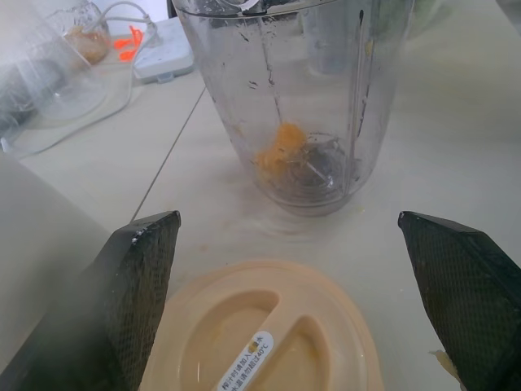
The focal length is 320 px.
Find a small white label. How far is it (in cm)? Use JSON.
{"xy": [238, 376], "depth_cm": 15.9}
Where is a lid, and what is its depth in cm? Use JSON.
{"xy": [259, 325], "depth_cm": 18.5}
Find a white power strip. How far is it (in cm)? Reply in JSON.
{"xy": [159, 63], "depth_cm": 44.6}
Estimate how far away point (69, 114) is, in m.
0.44
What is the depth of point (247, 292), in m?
0.20
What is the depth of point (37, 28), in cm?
40.2
